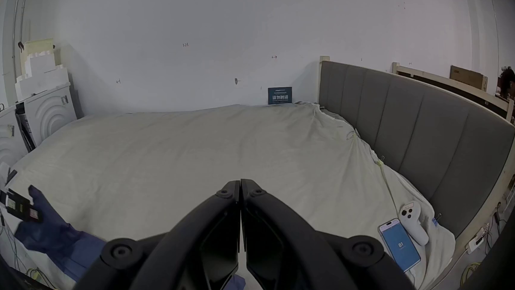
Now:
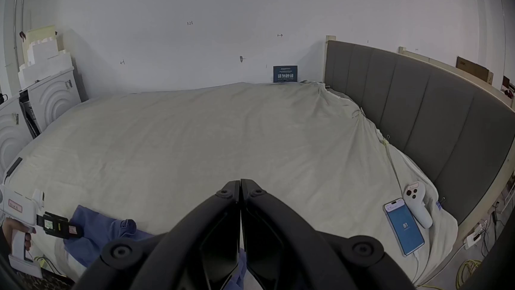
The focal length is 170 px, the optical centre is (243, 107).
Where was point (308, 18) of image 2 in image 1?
[301, 39]
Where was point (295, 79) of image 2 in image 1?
[290, 101]
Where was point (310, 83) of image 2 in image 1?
[305, 104]
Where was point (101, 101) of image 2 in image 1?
[96, 119]
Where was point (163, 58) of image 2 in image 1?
[159, 79]
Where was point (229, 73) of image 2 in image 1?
[224, 95]
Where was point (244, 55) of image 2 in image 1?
[239, 77]
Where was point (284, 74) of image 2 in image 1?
[279, 95]
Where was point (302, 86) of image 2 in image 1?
[297, 108]
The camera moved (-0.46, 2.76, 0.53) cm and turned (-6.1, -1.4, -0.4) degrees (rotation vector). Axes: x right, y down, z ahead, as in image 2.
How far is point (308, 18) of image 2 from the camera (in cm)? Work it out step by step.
In image 1: (301, 39)
Lens distortion: too large to triangulate
Depth by eye ≈ 102.2 cm
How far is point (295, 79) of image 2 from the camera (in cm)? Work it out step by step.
In image 1: (290, 101)
Lens distortion: small
Corrected for the turn = (290, 101) rotated by (6.1, 1.4, 0.4) degrees = (295, 83)
Parallax in y = 83 − 79 = 4 px, too small to triangulate
Depth by eye ≈ 121.1 cm
